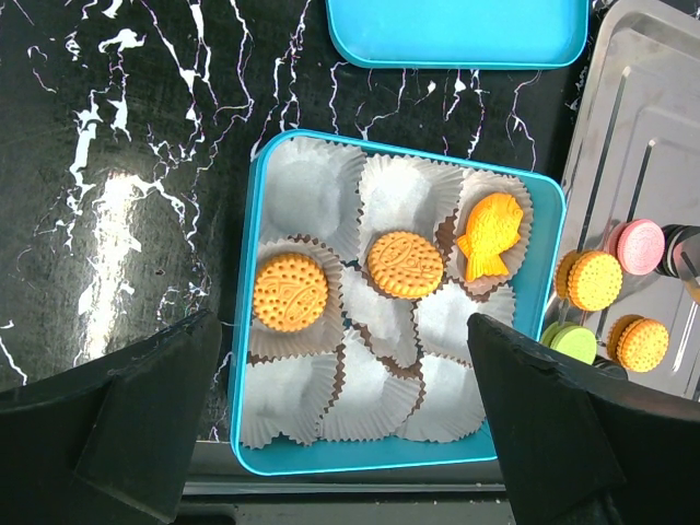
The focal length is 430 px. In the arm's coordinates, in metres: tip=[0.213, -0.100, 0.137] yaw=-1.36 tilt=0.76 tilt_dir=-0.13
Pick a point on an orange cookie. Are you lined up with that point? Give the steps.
Orange cookie: pixel (290, 294)
Where the gripper would land if lowered straight down: (290, 268)
Gap right in the image ≈ 0.000 m
Gap up in the image ≈ -0.015 m
Image right, in the arm's axes = (cos(yaw), sin(yaw)) = (cos(-1.36), sin(-1.36)) = (0.209, -0.978)
Image up, in the arm's axes = (-sin(yaw), cos(yaw)) = (0.978, 0.209)
Move = gap right · image right + gap up · image up = 0.000 · (0.209, -0.978) + (-0.015) · (0.978, 0.209) = (-0.015, -0.003) m
Target = tip + move = (0.213, -0.100) + (-0.015, -0.003) = (0.198, -0.103) m
Distance to move = √((-0.015)² + (-0.003)²) = 0.015 m
Lined up (within 0.02 m)? 0.015 < 0.02, so yes
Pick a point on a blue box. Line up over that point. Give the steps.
Blue box: pixel (282, 458)
Where the gripper would land if lowered straight down: (290, 268)
Gap right in the image ≈ -0.011 m
Gap up in the image ≈ -0.106 m
Image right, in the arm's axes = (cos(yaw), sin(yaw)) = (cos(-1.36), sin(-1.36)) = (0.209, -0.978)
Image up, in the arm's axes = (-sin(yaw), cos(yaw)) = (0.978, 0.209)
Move = gap right · image right + gap up · image up = -0.011 · (0.209, -0.978) + (-0.106) · (0.978, 0.209) = (-0.106, -0.011) m
Target = tip + move = (0.213, -0.100) + (-0.106, -0.011) = (0.107, -0.111) m
Distance to move = √((-0.106)² + (-0.011)²) = 0.107 m
Already lined up (within 0.02 m)? 0.107 ≥ 0.02, so no
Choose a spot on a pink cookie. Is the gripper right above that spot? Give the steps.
Pink cookie: pixel (640, 245)
Where the gripper would land if lowered straight down: (290, 268)
Gap right in the image ≈ 0.287 m
Gap up in the image ≈ 0.007 m
Image right, in the arm's axes = (cos(yaw), sin(yaw)) = (cos(-1.36), sin(-1.36)) = (0.209, -0.978)
Image up, in the arm's axes = (-sin(yaw), cos(yaw)) = (0.978, 0.209)
Move = gap right · image right + gap up · image up = 0.287 · (0.209, -0.978) + 0.007 · (0.978, 0.209) = (0.067, -0.279) m
Target = tip + move = (0.213, -0.100) + (0.067, -0.279) = (0.280, -0.379) m
Distance to move = √(0.067² + (-0.279)²) = 0.287 m
Lined up (within 0.02 m)? 0.287 ≥ 0.02, so no
